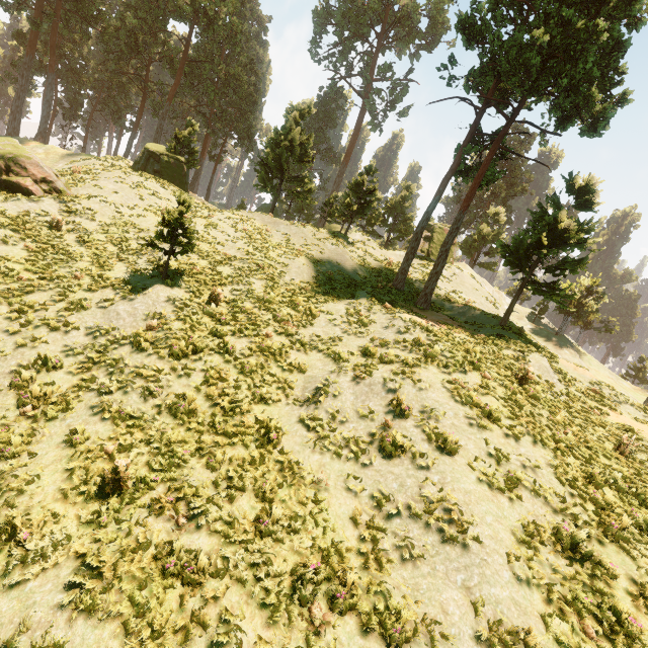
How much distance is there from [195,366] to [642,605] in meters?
12.0

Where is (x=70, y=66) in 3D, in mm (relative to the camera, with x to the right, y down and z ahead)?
(-35814, -36386, 45750)

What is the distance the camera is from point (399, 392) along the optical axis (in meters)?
10.3

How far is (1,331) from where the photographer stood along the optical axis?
10.6 meters

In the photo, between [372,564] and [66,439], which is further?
[66,439]

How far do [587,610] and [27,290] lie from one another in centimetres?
1840

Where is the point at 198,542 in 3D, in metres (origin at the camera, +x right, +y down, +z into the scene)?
(-2.42, 4.22, 6.26)

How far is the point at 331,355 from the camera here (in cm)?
1250

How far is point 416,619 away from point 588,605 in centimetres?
347

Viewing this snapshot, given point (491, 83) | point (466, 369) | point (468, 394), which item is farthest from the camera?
point (491, 83)

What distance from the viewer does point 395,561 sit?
6500mm

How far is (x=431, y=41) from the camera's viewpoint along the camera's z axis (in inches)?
1940

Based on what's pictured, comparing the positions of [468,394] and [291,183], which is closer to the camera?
[468,394]

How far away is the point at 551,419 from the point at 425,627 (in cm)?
839

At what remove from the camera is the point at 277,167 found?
27.9m

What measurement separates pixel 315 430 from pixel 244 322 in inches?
234

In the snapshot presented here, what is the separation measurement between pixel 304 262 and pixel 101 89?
5521cm

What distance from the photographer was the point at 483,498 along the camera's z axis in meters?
7.55

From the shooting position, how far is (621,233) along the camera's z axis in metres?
78.9

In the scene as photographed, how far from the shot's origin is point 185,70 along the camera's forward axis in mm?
39312

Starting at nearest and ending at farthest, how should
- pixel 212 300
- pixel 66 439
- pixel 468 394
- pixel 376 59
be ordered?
pixel 66 439 < pixel 468 394 < pixel 212 300 < pixel 376 59

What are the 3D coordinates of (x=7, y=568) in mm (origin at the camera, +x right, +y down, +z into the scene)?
(-5356, 4139, 5484)
